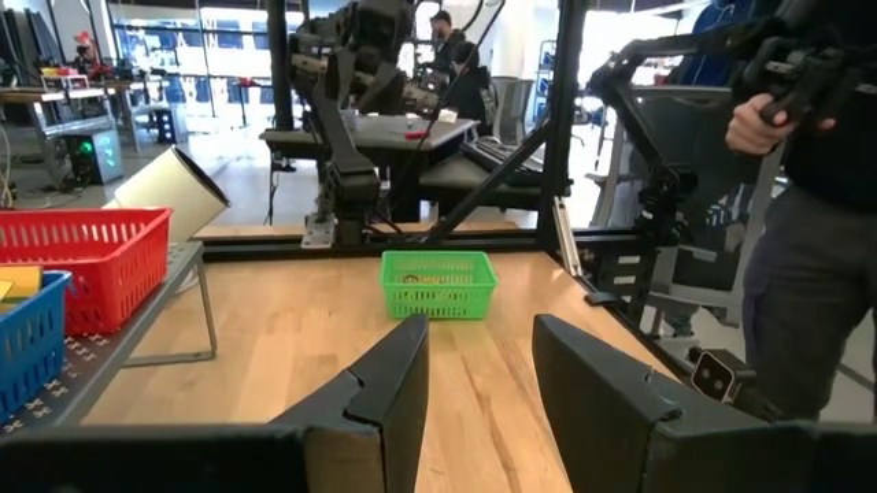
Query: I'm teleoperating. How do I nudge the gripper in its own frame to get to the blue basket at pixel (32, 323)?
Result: 22.7 centimeters to the left, 6.0 centimeters down, 10.8 centimeters forward
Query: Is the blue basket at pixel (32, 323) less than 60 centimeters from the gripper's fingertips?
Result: Yes
